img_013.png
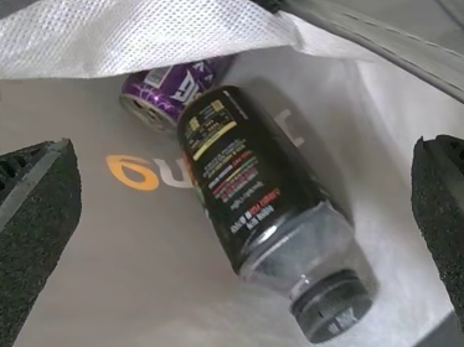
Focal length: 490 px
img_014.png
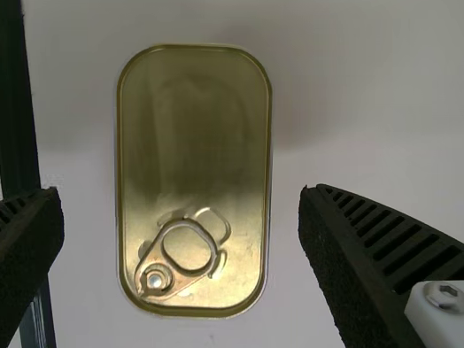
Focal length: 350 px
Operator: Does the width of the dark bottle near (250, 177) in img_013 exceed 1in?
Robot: yes
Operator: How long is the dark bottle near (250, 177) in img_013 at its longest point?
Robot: Estimated 6.4in.
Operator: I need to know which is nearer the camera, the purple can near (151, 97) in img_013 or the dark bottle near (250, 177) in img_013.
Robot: The dark bottle is closer.
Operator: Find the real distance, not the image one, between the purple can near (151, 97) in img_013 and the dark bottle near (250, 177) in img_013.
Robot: My estimate is 4.1in.
